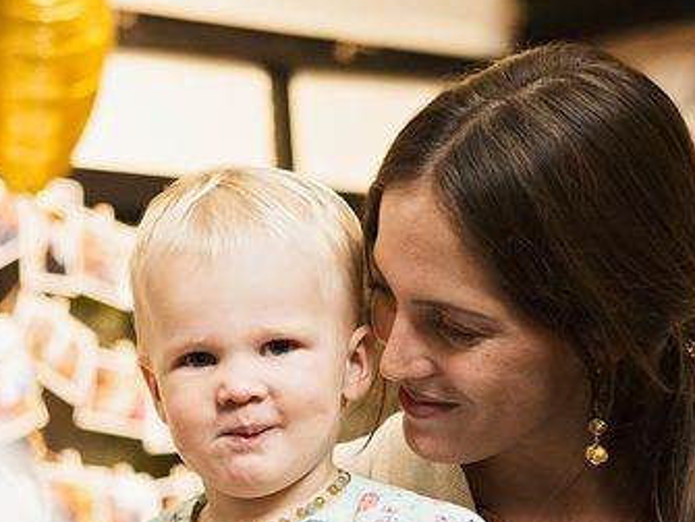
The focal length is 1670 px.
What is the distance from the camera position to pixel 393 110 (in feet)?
23.2

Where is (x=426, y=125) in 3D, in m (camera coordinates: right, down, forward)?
(0.09, -0.16, 2.01)

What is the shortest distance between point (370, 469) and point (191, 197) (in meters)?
0.56

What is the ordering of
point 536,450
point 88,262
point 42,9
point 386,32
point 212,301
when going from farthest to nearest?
point 386,32 → point 88,262 → point 42,9 → point 536,450 → point 212,301

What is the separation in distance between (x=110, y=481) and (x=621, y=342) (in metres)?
3.95

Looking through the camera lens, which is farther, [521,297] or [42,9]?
[42,9]

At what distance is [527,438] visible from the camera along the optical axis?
6.78 feet

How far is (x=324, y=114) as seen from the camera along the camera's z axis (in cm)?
680

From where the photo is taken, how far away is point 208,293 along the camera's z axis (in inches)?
66.8

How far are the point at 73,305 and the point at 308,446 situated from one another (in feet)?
13.8

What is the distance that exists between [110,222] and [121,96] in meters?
0.47

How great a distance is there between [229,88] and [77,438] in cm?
154

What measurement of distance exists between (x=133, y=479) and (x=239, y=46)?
1.75 m

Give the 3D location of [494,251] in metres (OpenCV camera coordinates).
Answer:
(0.17, -0.01, 1.91)

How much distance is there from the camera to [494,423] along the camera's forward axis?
1.93 m

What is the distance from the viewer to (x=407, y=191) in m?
1.96

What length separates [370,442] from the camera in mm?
2213

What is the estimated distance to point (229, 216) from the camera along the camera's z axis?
1.73m

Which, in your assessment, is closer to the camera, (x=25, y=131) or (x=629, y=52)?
(x=25, y=131)

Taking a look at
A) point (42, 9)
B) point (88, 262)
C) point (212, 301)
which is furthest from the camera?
point (88, 262)

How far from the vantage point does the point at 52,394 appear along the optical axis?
5.67m

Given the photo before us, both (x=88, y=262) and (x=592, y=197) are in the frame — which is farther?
(x=88, y=262)

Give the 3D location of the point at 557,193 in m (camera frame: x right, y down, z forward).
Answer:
(0.24, -0.08, 1.93)
